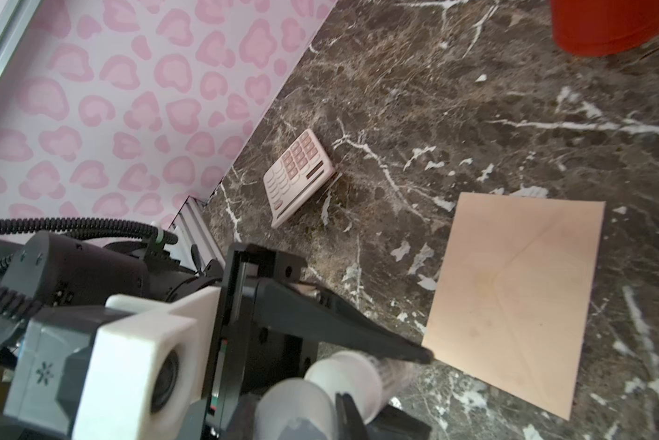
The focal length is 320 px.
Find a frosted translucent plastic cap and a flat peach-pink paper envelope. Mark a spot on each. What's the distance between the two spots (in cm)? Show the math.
Frosted translucent plastic cap: pixel (293, 428), depth ~ 8.3 cm
Flat peach-pink paper envelope: pixel (516, 302), depth ~ 27.4 cm
Difference across the image ~ 19.6 cm
Depth difference = 27.4 - 8.3 = 19.1 cm
Straight-line distance = sqrt(difference across the image**2 + depth difference**2) = sqrt(19.6**2 + 19.1**2) = 27.4 cm
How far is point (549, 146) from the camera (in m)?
0.302
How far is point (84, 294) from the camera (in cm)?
16.6
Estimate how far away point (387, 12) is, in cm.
51.9
